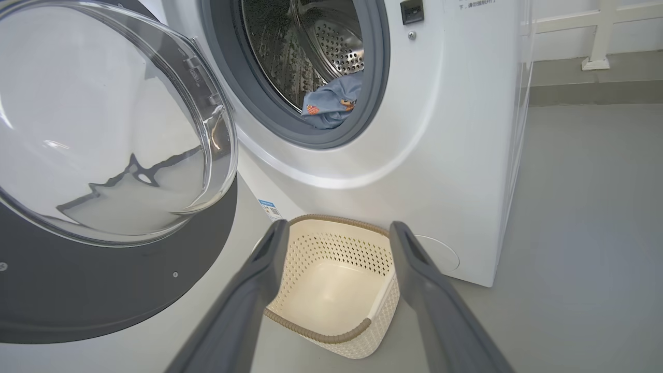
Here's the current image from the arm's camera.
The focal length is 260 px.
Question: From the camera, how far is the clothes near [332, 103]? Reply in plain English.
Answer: From the viewpoint of this photo, the clothes near [332, 103] is 18.0 in away.

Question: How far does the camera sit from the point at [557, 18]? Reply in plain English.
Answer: The distance between the lens and the point at [557, 18] is 27.8 in.

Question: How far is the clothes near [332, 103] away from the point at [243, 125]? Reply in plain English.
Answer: Measured point to point, the clothes near [332, 103] and the point at [243, 125] are 8.1 in apart.

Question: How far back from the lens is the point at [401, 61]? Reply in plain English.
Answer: From the lens, the point at [401, 61] is about 11.2 in away.

